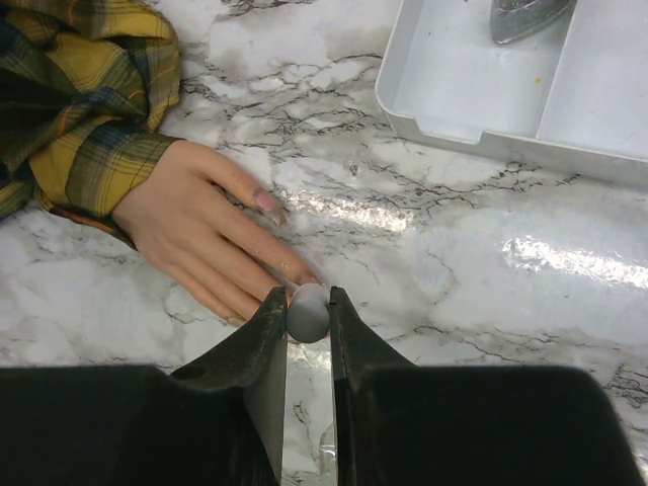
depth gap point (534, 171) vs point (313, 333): 7.0 cm
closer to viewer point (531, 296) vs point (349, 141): Point (531, 296)
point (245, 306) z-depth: 24.1 cm
